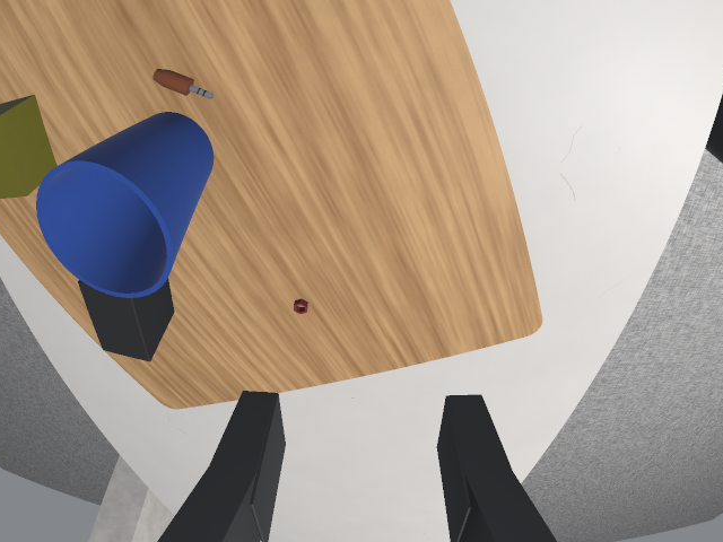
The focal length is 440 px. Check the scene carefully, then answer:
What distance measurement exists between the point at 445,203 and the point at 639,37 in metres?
0.148

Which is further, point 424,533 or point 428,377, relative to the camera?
point 424,533

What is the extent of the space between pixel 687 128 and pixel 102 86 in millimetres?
347

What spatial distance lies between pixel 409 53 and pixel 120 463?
139.9 centimetres

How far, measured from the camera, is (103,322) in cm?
26.4

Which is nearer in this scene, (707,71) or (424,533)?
(707,71)

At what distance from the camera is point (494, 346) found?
33.0cm

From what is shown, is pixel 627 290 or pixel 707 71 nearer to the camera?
pixel 707 71

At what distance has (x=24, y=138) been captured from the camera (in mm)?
211

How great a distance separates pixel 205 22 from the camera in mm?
192

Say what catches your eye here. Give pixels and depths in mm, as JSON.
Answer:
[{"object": "block", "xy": [3, 149], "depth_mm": 200}, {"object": "cup", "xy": [114, 217], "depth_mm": 220}, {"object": "plug", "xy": [179, 82], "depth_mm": 204}, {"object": "nut", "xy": [298, 308], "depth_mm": 312}, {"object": "box", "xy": [129, 320], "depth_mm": 260}]

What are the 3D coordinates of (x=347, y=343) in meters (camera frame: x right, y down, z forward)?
(-0.011, 0.056, 0.336)

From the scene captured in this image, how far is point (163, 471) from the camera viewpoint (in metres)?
0.557

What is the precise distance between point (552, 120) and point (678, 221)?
143.2 cm

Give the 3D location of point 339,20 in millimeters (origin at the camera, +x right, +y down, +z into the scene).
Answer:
(-11, -121, 191)

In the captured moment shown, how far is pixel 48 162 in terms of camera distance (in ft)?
0.779

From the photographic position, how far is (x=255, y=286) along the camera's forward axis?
0.998 feet

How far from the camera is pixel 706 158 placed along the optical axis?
3.576 feet
